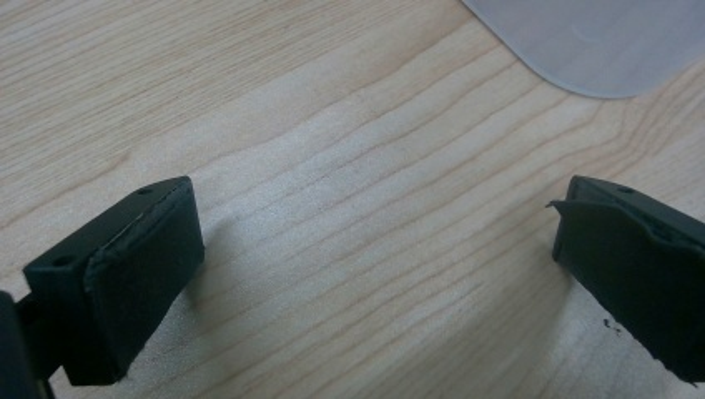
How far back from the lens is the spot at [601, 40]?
Roughly 12.3cm.
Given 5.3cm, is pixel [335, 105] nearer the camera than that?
no
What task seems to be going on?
None clear; the open gripper holds nothing
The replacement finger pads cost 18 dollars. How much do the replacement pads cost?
They cost 18 dollars.
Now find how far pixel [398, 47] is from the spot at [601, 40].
Somewhere around 7.0cm.
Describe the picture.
Two dark gripper fingers are spread open above a light wood-grain surface, with part of a translucent, greyish flat-looking item at the top right.
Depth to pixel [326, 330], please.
The depth is 9.0cm.
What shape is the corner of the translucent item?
The corner is rounded.
